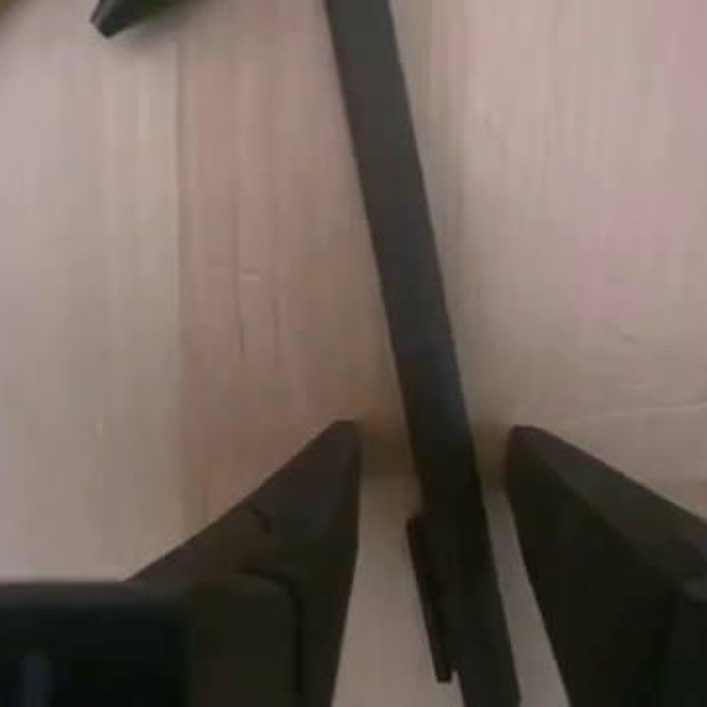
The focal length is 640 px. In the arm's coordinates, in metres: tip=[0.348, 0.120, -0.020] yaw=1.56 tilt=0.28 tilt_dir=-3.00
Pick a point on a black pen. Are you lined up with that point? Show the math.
Black pen: pixel (405, 256)
Spot straight below the gripper: (444, 456)
Gap right in the picture: about -0.006 m
Gap up in the picture: about 0.033 m
Picture right, in the arm's axes = (cos(yaw), sin(yaw)) = (cos(1.56), sin(1.56)) = (0.011, 1.000)
Picture up, in the arm's axes = (-sin(yaw), cos(yaw)) = (-1.000, 0.011)
Move = gap right * picture right + gap up * picture up = -0.006 * (0.011, 1.000) + 0.033 * (-1.000, 0.011) = (-0.033, -0.006) m
Target = tip + move = (0.348, 0.120) + (-0.033, -0.006) = (0.315, 0.114) m
Distance to move = sqrt((-0.033)^2 + (-0.006)^2) = 0.034 m
Lined up (within 0.02 m)? 0.034 >= 0.02, so no
